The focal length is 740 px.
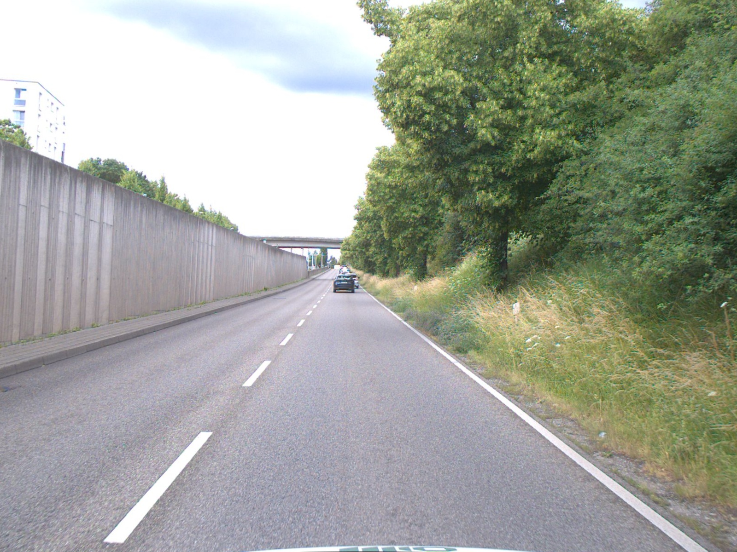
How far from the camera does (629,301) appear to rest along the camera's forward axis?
11508mm

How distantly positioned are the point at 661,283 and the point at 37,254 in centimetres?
1082

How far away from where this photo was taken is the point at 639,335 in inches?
351

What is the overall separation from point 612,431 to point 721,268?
4.06 meters

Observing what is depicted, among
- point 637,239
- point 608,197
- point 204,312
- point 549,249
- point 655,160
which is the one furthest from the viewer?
point 204,312

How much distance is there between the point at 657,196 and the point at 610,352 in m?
2.97

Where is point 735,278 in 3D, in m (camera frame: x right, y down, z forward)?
(4.55, 0.03, 9.27)

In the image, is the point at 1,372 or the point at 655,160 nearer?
the point at 1,372

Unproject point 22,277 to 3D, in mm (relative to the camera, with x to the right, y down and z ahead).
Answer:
(-6179, 17, 13215)

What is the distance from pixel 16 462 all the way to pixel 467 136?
49.8ft

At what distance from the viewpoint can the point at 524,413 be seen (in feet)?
28.0

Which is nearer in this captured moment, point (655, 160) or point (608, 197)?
point (655, 160)

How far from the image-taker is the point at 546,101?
58.4 ft

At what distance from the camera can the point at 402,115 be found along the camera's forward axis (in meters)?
18.1

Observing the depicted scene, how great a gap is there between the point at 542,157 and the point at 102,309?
36.0 ft

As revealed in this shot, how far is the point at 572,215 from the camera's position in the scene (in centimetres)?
1766

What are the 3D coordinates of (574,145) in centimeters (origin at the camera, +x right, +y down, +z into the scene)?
(476, -287, 1722)

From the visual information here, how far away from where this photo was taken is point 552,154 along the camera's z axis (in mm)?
17447

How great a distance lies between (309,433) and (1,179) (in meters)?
8.04

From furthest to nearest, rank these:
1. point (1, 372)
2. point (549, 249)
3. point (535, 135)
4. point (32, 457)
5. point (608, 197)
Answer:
point (549, 249), point (535, 135), point (608, 197), point (1, 372), point (32, 457)

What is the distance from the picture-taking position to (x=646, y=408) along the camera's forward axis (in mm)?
7760

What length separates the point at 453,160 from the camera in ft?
62.2

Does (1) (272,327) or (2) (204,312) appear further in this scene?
(2) (204,312)
